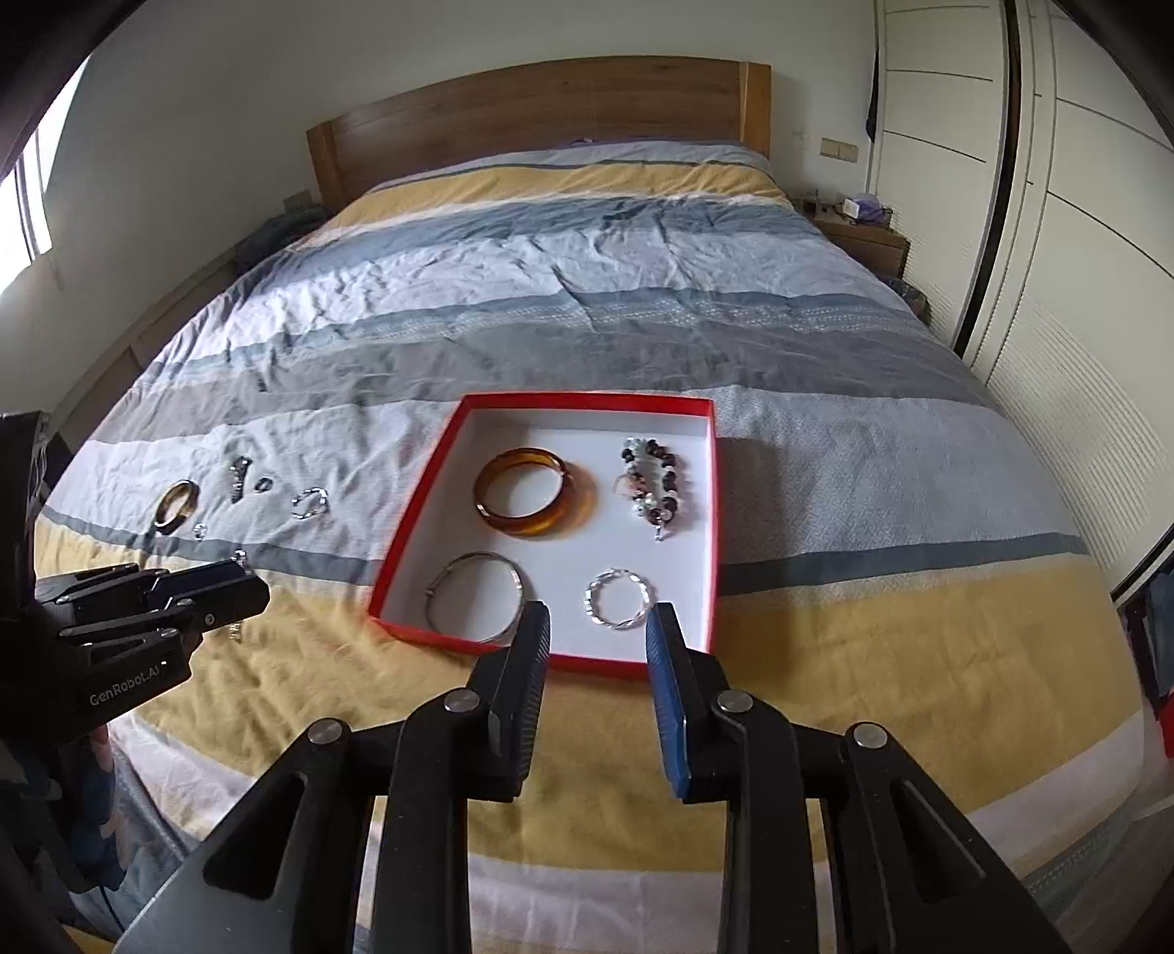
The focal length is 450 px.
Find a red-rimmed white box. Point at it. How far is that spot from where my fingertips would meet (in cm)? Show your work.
Where the fingertips would meet: pixel (601, 625), depth ≈ 12.9 cm
Red-rimmed white box: pixel (585, 428), depth ≈ 36.7 cm
Ahead = object depth − fingertip depth = 36.7 − 12.9 = 23.8 cm
Right of the fingertips ≈ -1.1 cm
Down from the fingertips ≈ -9.5 cm
Distance = √(ahead² + right² + down²) = √(23.8² + (-1.1)² + (-9.5)²) = 25.6 cm
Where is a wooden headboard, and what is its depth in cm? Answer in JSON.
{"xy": [462, 127], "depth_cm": 121.8}
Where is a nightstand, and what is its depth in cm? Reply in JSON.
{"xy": [882, 249], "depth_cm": 121.0}
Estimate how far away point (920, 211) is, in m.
1.048
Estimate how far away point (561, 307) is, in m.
0.549
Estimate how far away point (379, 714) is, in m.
0.231
